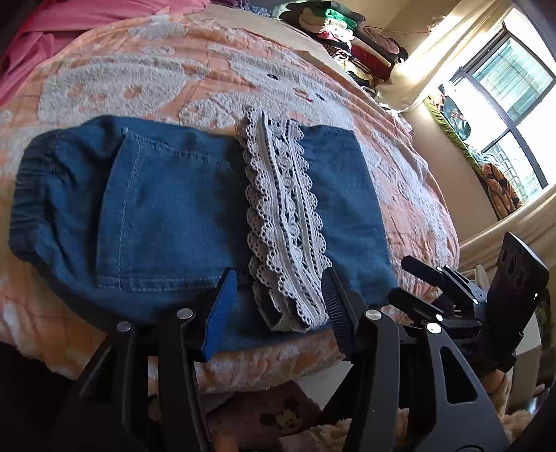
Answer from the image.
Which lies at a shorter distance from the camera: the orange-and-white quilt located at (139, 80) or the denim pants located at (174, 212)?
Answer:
The denim pants.
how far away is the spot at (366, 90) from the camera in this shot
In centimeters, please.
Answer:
146.2 cm.
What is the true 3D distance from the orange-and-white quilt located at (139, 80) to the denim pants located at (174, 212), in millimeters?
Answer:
222 mm.
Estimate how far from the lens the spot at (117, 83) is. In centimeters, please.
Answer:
17.1 cm.
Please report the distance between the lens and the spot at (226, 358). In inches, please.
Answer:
5.2 in.
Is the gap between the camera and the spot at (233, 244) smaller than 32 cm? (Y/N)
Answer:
Y.
